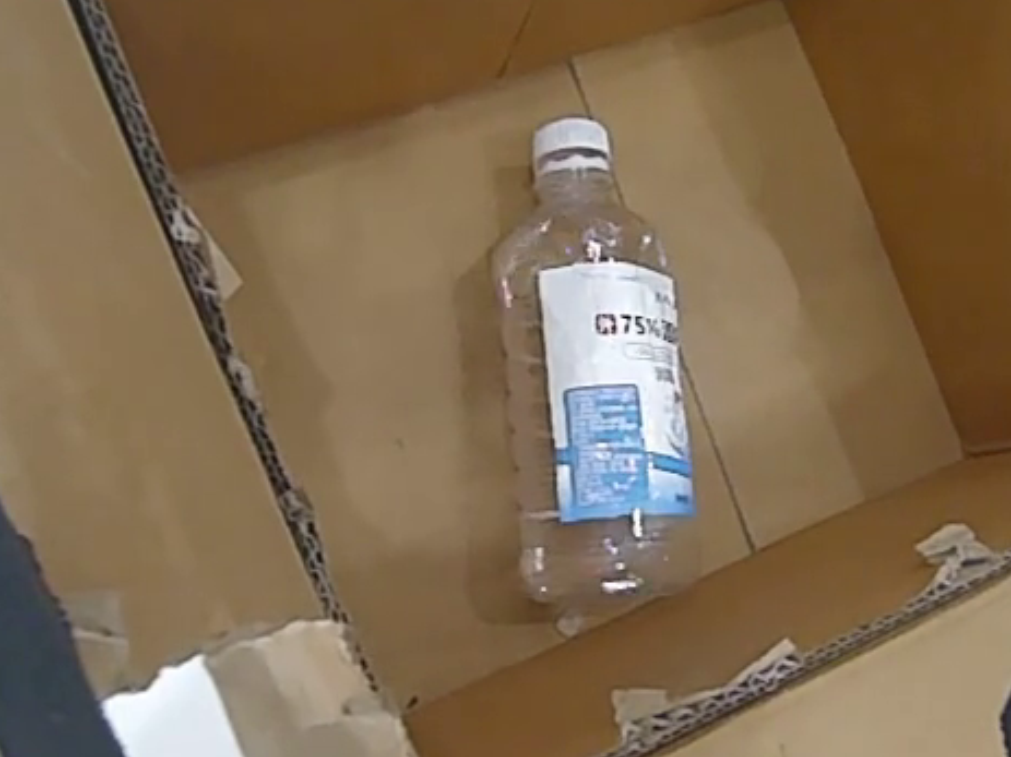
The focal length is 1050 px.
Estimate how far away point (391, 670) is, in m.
0.399
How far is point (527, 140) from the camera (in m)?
0.430
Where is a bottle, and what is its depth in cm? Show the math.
Pixel: (588, 302)
Opposite edges: (569, 118), (614, 606)
Apparent size = sqrt((614 - 569)**2 + (606 - 118)**2) = 490 px
Physical size ~ 18.7 cm
Depth = focal length * physical size / apparent size = 1050 * 18.7 / 490 = 40.1 cm
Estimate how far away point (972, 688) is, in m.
0.273
